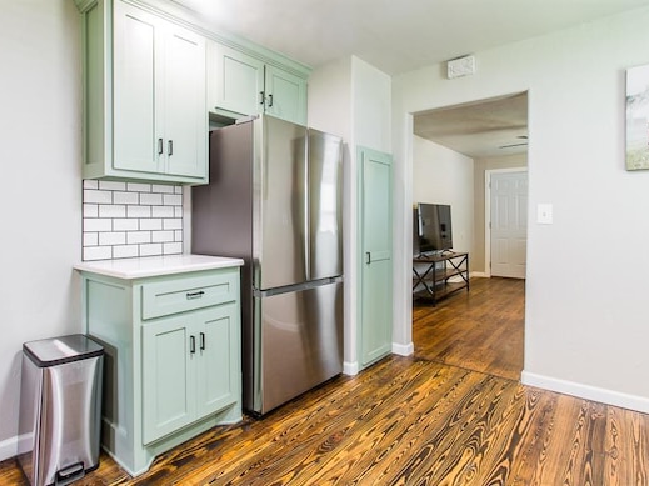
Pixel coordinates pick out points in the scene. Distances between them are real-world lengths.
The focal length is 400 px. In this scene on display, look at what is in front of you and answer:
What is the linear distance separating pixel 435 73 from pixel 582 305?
6.38ft

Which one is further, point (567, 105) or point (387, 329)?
point (387, 329)

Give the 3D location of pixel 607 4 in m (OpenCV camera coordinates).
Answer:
(1.57, -1.33, 2.21)

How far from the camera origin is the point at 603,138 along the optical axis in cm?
239

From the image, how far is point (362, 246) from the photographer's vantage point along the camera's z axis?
116 inches

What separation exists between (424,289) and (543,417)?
3.43 m

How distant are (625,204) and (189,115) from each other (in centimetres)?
258

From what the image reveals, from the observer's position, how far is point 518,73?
2.69 m

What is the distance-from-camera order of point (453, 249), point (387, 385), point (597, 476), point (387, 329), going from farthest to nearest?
point (453, 249) > point (387, 329) > point (387, 385) > point (597, 476)

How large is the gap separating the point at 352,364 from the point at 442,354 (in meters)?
0.89

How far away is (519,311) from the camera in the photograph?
15.7 feet

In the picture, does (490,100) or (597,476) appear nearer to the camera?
(597,476)

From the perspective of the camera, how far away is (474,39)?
2.63m

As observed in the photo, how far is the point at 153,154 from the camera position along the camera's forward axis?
2064mm

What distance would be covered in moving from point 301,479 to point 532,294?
1910mm

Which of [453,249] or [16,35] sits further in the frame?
[453,249]

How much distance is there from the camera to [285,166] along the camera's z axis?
2335mm

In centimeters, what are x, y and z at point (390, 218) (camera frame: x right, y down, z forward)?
(55, -21, 328)

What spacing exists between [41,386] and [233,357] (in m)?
0.85

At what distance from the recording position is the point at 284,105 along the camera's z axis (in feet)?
9.42

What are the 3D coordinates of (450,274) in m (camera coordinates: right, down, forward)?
(1.86, 0.46, 5.86)

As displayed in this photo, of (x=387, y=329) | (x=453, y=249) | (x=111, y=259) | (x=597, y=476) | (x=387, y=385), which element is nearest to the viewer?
(x=597, y=476)

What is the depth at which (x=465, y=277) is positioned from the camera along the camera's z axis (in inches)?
263
